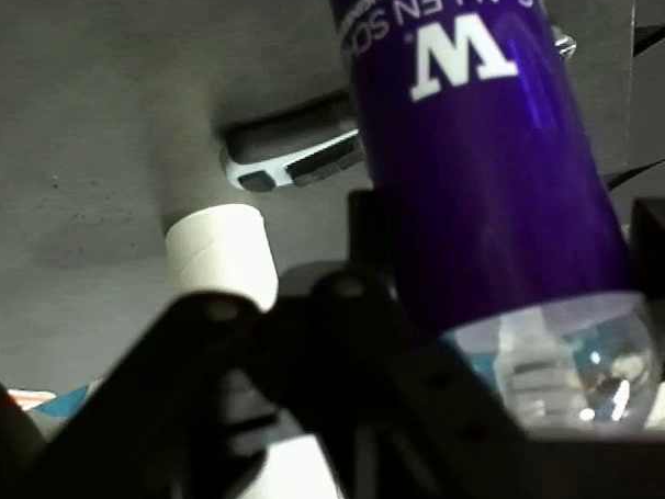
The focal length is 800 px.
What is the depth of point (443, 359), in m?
0.098
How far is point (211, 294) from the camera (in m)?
0.116
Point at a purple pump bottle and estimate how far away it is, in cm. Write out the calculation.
Position in the image: (465, 89)
Endpoints: (364, 149), (569, 80)
Size in pixels = √((569 - 364)² + (149 - 80)²) = 216 px
Actual size ≈ 4.4 cm
Distance = focal length · actual size / size in pixels = 800 · 4.4 / 216 = 16.3 cm
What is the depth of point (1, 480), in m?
0.265
